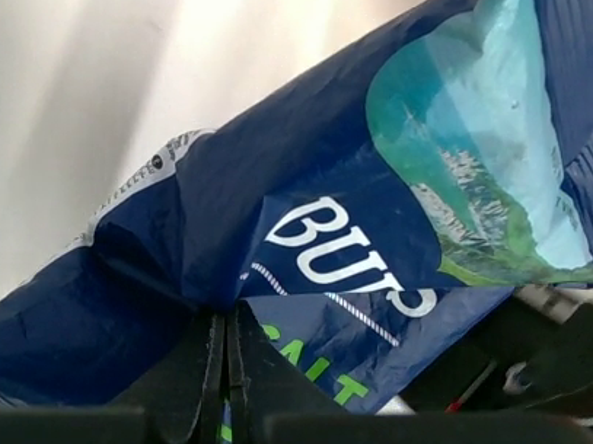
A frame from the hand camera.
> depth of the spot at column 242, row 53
approximately 31.6cm
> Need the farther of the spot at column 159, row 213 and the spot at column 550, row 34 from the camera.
the spot at column 159, row 213
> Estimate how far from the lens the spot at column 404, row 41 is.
approximately 10.2cm
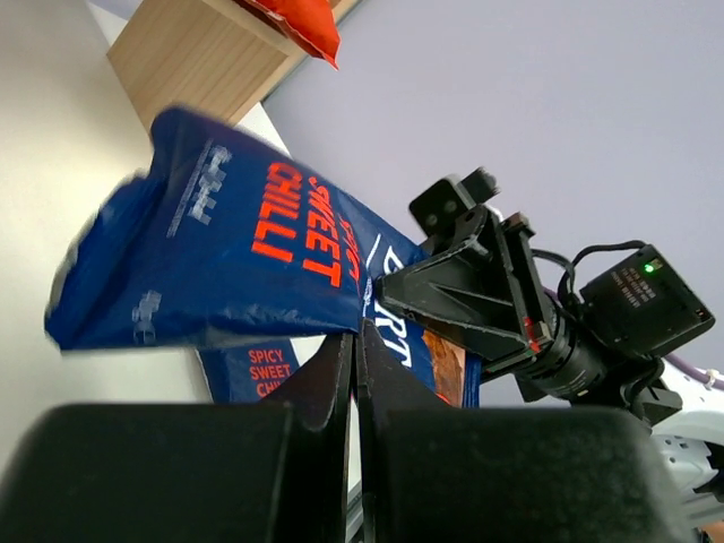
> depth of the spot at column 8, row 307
approximately 29.7cm
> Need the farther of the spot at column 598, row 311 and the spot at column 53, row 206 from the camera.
the spot at column 53, row 206
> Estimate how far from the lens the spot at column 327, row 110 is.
approximately 86.7cm
